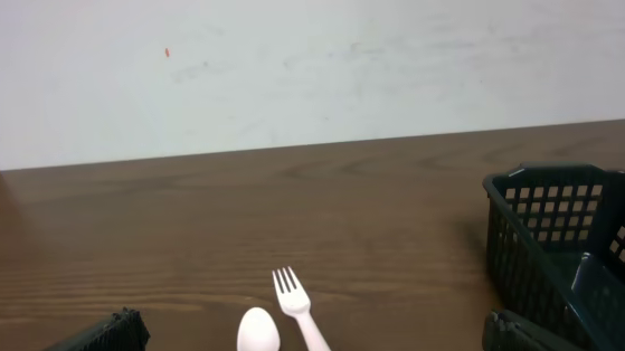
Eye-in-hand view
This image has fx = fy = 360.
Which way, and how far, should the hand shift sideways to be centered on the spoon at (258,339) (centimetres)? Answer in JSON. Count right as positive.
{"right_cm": -4.0}
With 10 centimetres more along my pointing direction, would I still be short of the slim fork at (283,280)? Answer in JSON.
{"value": true}
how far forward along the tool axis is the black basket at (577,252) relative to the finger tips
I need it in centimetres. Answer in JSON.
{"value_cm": 20.9}
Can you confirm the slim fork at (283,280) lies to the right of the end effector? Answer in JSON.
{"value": false}
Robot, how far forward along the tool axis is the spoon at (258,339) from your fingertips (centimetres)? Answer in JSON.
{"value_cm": 13.5}
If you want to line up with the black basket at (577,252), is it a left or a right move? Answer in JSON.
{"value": "right"}
